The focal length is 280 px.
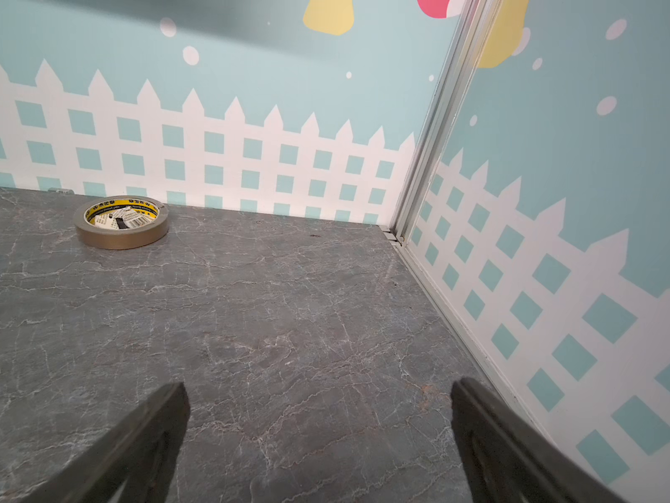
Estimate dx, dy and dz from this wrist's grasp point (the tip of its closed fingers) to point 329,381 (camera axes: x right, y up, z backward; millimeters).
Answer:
(-1, -59, -156)

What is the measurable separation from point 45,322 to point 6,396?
65 mm

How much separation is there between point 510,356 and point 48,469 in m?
0.42

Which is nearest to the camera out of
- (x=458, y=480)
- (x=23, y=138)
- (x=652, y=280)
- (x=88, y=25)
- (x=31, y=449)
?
(x=31, y=449)

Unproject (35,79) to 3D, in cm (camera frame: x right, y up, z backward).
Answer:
(-40.8, 21.8, -35.0)

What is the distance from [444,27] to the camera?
442 mm

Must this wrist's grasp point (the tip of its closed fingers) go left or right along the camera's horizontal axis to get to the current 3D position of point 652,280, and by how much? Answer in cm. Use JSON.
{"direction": "right", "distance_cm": 25.5}

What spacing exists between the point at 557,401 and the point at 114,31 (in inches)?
25.98

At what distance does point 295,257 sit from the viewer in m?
0.39

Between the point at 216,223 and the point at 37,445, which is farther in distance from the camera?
the point at 216,223

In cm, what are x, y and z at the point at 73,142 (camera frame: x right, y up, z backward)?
(-39.7, 15.3, -39.7)

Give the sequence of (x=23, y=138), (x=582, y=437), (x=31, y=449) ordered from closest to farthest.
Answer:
(x=31, y=449)
(x=582, y=437)
(x=23, y=138)

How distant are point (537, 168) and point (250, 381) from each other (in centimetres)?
36.8

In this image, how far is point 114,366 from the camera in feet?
0.70

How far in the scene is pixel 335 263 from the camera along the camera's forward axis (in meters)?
0.41

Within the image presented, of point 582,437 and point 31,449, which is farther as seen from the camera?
point 582,437

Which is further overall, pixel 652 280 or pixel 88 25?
pixel 88 25

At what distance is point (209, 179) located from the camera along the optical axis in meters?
0.47

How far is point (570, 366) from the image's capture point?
28.8cm

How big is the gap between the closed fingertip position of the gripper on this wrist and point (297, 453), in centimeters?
13.5

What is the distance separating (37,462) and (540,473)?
25.1 centimetres

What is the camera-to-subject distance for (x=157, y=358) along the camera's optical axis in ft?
0.75

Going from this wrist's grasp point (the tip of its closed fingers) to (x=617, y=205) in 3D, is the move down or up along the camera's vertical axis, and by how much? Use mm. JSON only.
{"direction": "up", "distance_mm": 86}

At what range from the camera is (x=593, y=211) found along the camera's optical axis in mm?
278

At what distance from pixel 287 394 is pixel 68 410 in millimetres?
151

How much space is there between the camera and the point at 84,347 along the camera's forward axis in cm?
22.0

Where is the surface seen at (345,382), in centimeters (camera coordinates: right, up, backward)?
(0.8, -10.8, -25.5)
